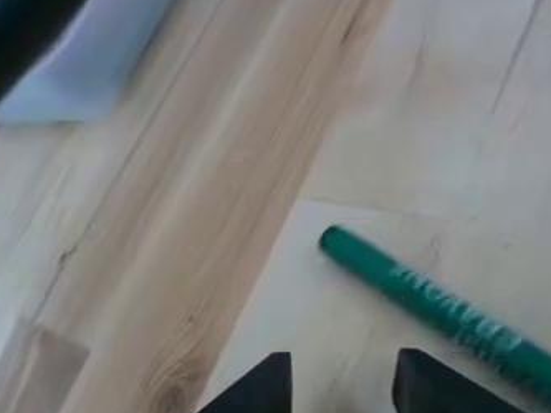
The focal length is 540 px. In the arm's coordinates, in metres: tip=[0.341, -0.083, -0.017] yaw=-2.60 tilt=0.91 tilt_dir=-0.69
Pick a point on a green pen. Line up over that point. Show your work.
Green pen: pixel (495, 349)
Going straight down, the gripper lands at: (356, 383)
Offset right in the image ≈ 0.029 m
Offset up in the image ≈ 0.001 m
Image right, in the arm's axes = (cos(yaw), sin(yaw)) = (cos(-2.60), sin(-2.60)) = (-0.857, -0.516)
Image up, in the arm's axes = (-sin(yaw), cos(yaw)) = (0.516, -0.857)
Move = offset right × image right + offset up × image up = 0.029 × (-0.857, -0.516) + 0.001 × (0.516, -0.857) = (-0.024, -0.016) m
Goal = tip + move = (0.341, -0.083) + (-0.024, -0.016) = (0.317, -0.099) m
Length of the move = √((-0.024)² + (-0.016)²) = 0.029 m
Lined up already (within 0.02 m)? 0.029 ≥ 0.02, so no
